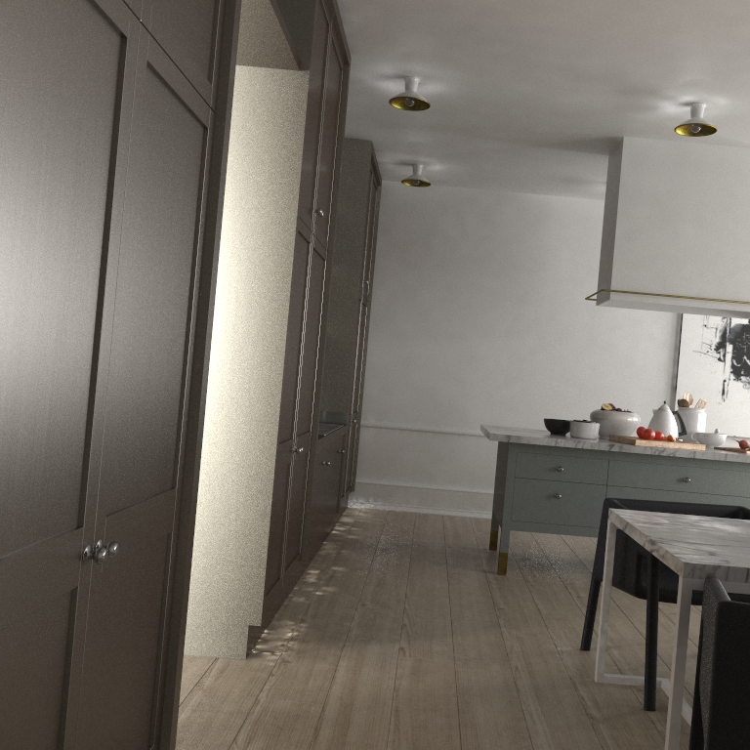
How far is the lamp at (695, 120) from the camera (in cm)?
411.9
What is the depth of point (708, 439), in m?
4.757
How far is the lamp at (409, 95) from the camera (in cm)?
409.9
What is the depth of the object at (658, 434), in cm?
451.0
